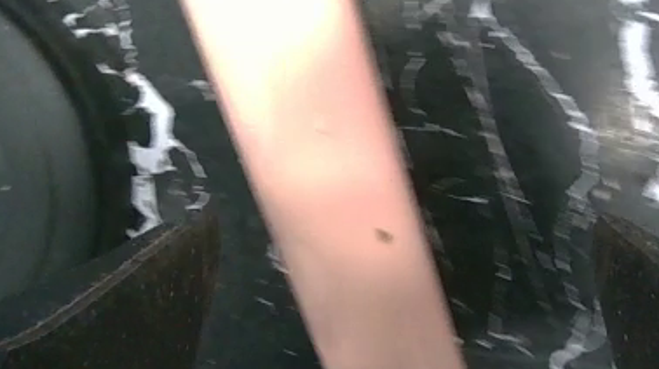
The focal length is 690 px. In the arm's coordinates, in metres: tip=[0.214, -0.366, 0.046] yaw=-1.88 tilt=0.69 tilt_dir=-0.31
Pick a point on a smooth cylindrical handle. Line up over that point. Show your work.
Smooth cylindrical handle: pixel (305, 126)
Where the gripper would land: (404, 231)
Gap right in the image ~ -0.019 m
Gap up in the image ~ 0.024 m
Image right, in the arm's axes = (cos(yaw), sin(yaw)) = (cos(-1.88), sin(-1.88)) = (-0.304, -0.953)
Image up, in the arm's axes = (-sin(yaw), cos(yaw)) = (0.953, -0.304)
Move = gap right * image right + gap up * image up = -0.019 * (-0.304, -0.953) + 0.024 * (0.953, -0.304) = (0.029, 0.011) m
New position = tip + move = (0.214, -0.366) + (0.029, 0.011) = (0.243, -0.355) m
Distance to move = sqrt(0.029**2 + 0.011**2) = 0.031 m
Lined up before moving (within 0.02 m)? 0.031 >= 0.02, so no
